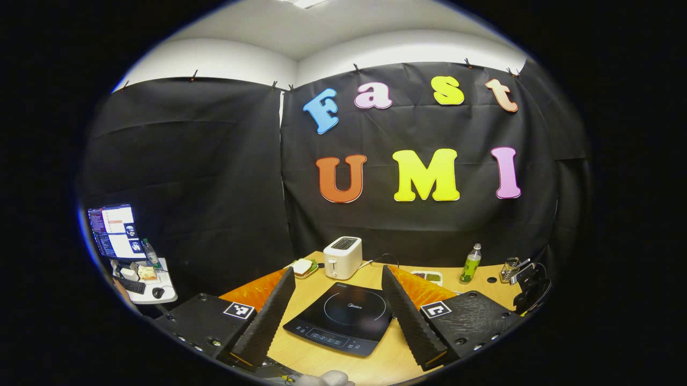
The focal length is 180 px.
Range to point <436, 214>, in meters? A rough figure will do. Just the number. 0.75
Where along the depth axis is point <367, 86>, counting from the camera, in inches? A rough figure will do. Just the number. 33
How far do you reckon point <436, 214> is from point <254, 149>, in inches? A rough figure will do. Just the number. 45
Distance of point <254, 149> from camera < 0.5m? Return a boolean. False
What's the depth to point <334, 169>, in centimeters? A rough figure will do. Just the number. 98
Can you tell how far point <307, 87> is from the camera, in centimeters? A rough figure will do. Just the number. 103
